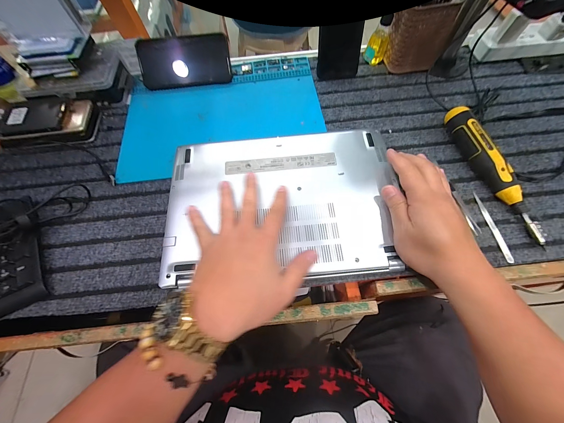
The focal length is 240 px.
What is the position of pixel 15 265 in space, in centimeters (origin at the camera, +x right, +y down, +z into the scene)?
(-34.8, 7.0, 31.0)

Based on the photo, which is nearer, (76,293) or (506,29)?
(76,293)

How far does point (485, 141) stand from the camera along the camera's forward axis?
1.108ft

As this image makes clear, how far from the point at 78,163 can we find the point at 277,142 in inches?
13.19

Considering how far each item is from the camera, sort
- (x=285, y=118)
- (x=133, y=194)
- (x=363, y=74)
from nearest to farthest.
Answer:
(x=133, y=194) < (x=285, y=118) < (x=363, y=74)

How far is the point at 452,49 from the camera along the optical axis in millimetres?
431

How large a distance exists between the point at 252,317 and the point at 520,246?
1.165 feet

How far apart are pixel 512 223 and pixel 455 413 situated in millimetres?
309

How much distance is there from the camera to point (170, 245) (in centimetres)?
30.7

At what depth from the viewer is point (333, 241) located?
0.302 m

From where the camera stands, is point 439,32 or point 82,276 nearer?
point 82,276

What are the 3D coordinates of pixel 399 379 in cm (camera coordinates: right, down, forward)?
(20.1, 28.6, 40.5)

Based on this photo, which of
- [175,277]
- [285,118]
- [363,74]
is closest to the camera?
[175,277]

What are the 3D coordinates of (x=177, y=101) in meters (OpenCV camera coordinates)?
(-0.192, -0.202, 0.438)

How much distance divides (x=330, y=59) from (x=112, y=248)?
0.471 m

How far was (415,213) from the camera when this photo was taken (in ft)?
0.887

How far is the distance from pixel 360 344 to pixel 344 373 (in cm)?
12.1

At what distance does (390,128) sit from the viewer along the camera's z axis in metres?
0.398

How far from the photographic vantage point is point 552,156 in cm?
36.4

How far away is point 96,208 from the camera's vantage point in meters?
0.358

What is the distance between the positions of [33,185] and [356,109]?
1.792 feet

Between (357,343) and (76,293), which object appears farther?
(357,343)

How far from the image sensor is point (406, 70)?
440 millimetres
